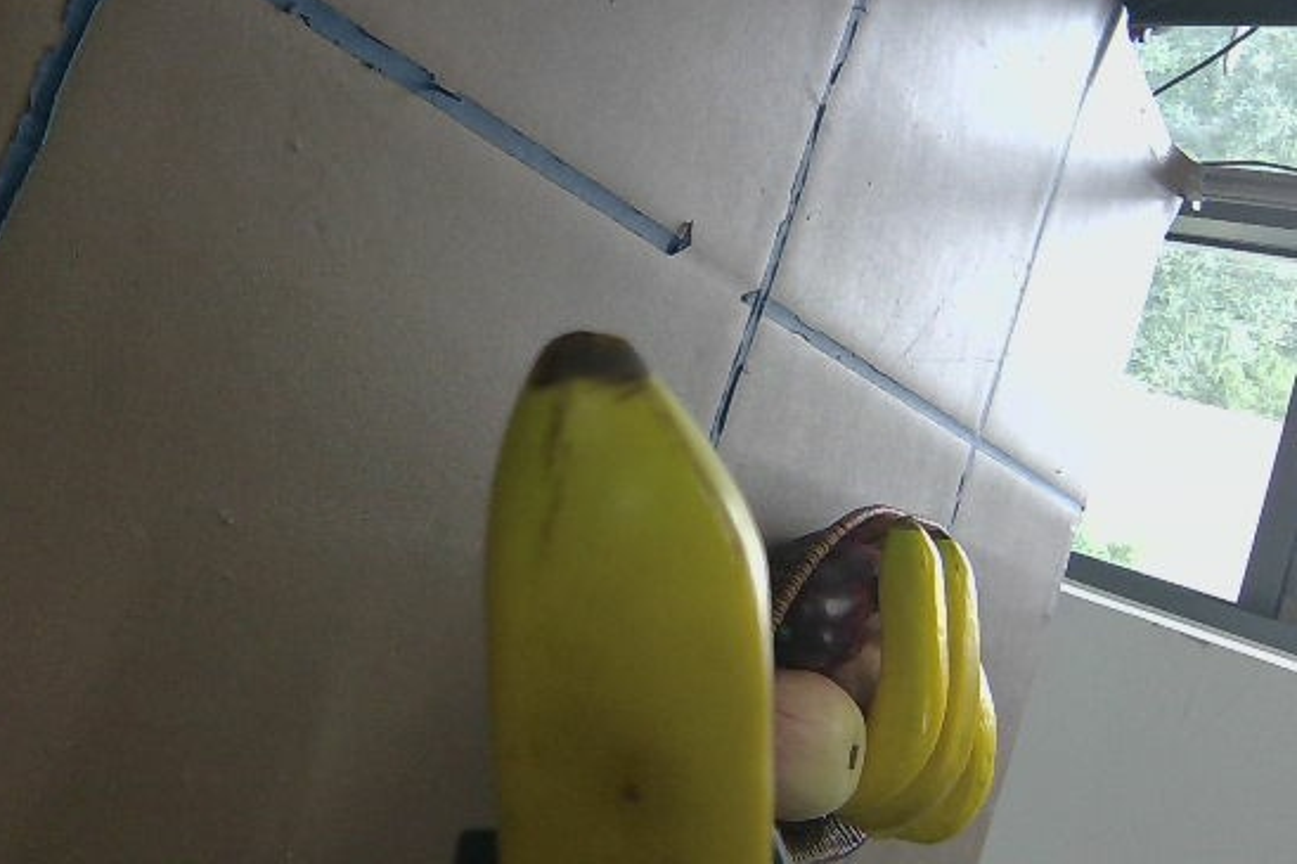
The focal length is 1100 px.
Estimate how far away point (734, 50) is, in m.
0.534
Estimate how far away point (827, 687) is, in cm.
61.3
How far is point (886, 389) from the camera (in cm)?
74.5
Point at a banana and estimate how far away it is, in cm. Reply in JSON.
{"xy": [626, 557], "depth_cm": 13.2}
